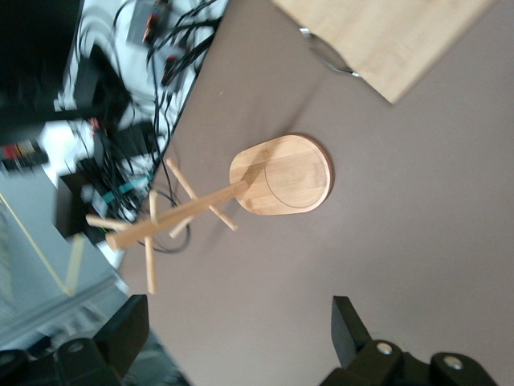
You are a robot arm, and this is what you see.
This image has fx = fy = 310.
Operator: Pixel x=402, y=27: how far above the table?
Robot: 17 mm
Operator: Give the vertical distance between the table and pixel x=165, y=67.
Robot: 39 mm
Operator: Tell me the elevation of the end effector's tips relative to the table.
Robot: 368 mm
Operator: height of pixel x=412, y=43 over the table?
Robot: 17 mm
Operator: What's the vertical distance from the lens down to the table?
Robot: 470 mm
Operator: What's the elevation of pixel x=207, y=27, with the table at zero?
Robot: 0 mm
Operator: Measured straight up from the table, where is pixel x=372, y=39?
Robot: 17 mm
